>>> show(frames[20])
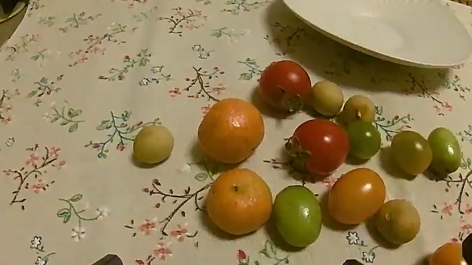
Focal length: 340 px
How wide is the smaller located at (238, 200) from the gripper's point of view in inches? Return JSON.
{"value_in": 1.4}
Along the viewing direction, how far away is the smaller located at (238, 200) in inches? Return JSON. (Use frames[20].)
{"value_in": 7.1}
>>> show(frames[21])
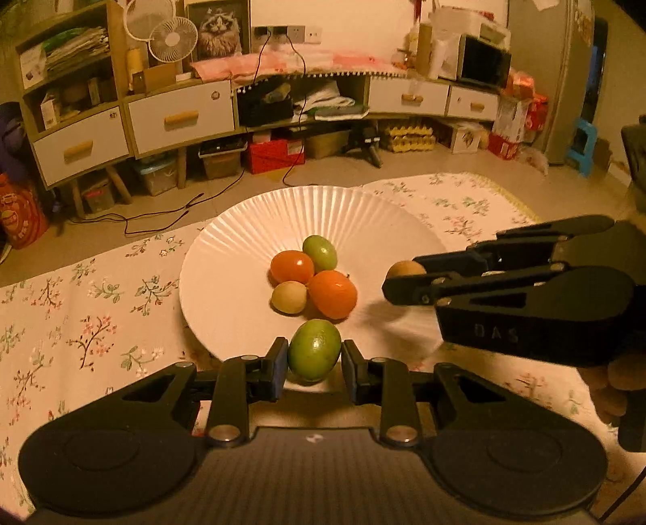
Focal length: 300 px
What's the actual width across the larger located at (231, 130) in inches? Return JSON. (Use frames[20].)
{"value_in": 1.5}
